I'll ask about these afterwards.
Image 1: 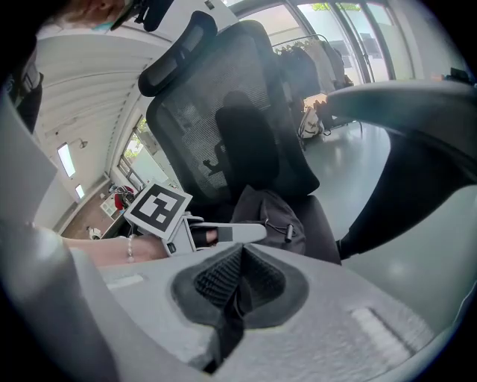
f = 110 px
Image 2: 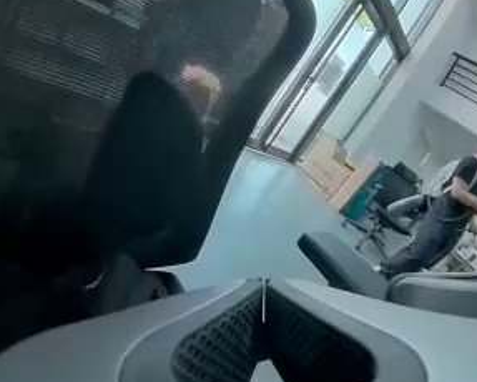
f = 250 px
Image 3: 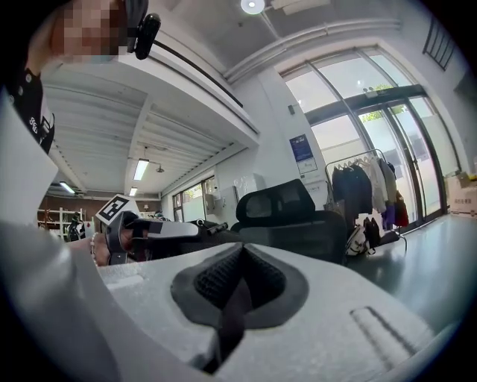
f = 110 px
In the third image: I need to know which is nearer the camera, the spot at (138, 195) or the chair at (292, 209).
The chair at (292, 209).
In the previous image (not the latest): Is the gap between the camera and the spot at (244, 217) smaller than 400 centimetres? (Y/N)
Y.
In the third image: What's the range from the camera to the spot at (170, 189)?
Approximately 446.3 centimetres.
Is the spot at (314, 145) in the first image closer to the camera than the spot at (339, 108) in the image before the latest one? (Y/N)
Y.
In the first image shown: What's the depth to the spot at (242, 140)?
Approximately 28.8 centimetres.
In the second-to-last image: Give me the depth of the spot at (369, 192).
Approximately 294.1 centimetres.
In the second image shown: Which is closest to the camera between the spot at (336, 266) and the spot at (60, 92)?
The spot at (60, 92).
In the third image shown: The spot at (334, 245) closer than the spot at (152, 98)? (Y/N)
Y.
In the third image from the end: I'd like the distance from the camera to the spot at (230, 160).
Approximately 32.9 centimetres.
